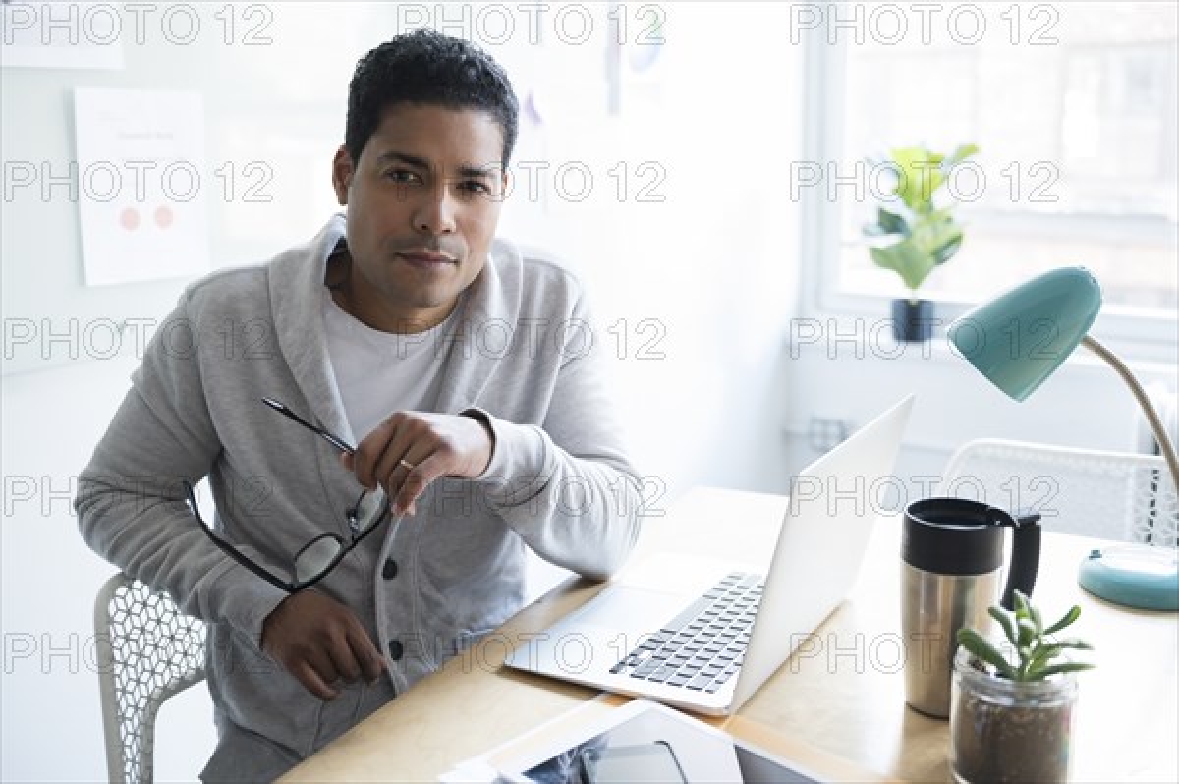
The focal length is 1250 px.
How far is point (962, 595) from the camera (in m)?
1.119
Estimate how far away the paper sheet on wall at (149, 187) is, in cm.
164.8
